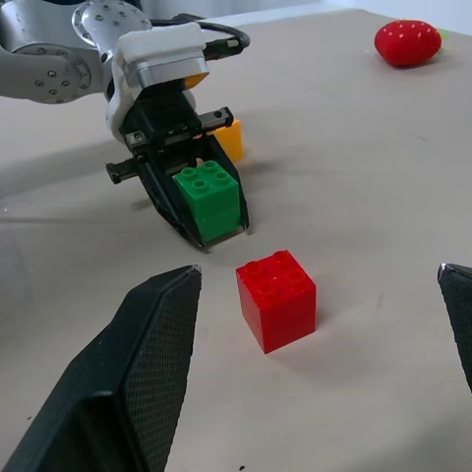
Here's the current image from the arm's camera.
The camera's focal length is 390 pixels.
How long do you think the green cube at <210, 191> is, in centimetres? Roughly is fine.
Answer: Looks like 5 centimetres.
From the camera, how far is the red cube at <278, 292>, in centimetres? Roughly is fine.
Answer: Around 19 centimetres.
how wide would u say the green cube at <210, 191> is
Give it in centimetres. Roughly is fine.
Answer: Around 3 centimetres across.
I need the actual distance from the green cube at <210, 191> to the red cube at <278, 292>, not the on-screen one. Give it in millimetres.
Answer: Approximately 94 millimetres.
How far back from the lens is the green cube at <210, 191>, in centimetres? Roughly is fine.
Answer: Somewhere near 25 centimetres.
